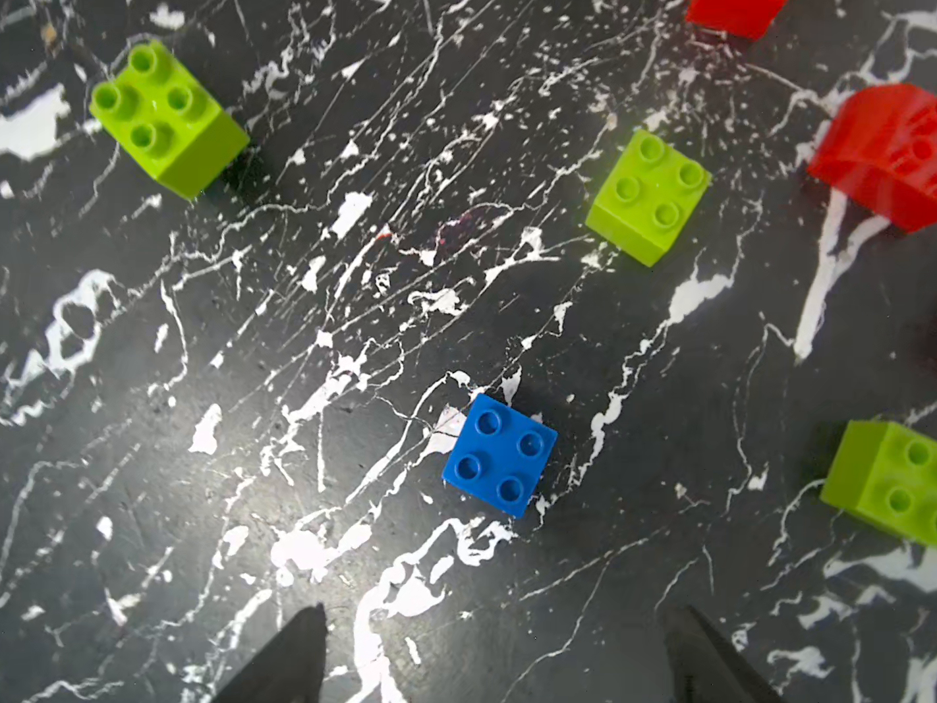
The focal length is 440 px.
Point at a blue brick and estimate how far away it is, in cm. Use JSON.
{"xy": [499, 454], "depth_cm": 15.5}
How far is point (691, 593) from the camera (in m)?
0.169
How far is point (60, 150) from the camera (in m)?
0.185
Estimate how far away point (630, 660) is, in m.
0.168
